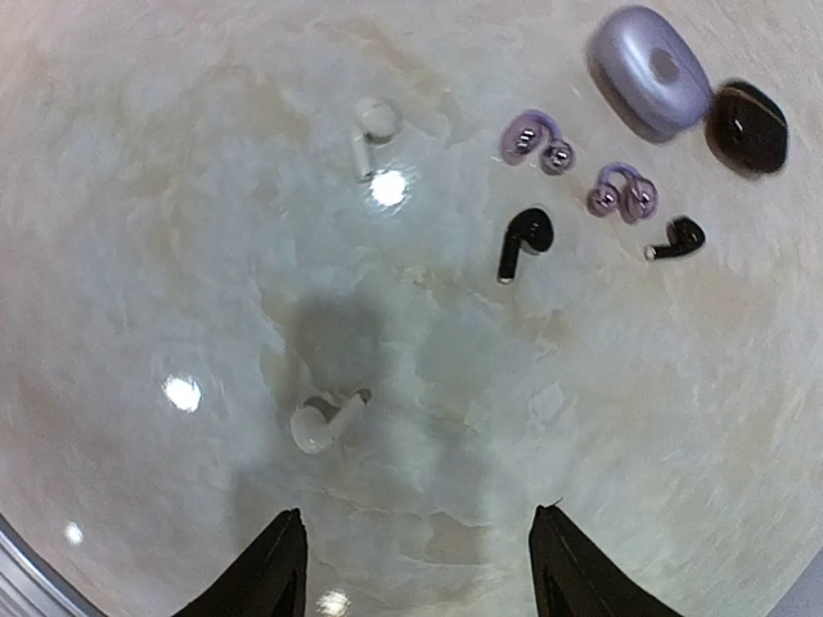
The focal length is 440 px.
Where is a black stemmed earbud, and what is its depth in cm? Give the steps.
Pixel: (530, 228)
Opposite edges: (500, 259), (548, 218)
Size in the image = √((548 − 500)² + (259 − 218)²) = 63 px
Real size ≈ 2.5 cm
Distance = focal length × real size / size in the image = 440 × 2.5 / 63 = 17.5 cm
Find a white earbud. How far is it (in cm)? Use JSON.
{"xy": [378, 116], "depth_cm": 15.9}
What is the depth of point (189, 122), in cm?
15.4
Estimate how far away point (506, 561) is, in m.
0.19
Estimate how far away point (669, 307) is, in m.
0.19
